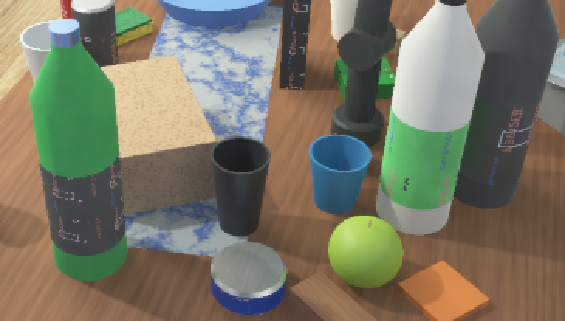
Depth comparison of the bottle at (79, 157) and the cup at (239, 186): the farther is the cup.
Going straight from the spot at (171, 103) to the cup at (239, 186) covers 18.1 cm.
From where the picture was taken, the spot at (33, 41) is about 118.8 cm away.
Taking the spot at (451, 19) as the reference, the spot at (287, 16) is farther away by 31.0 cm.
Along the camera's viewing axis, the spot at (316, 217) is 103.2 cm out.
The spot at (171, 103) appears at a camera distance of 104.9 cm.
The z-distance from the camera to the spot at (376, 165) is 112.2 cm.
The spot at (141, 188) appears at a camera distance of 99.4 cm.
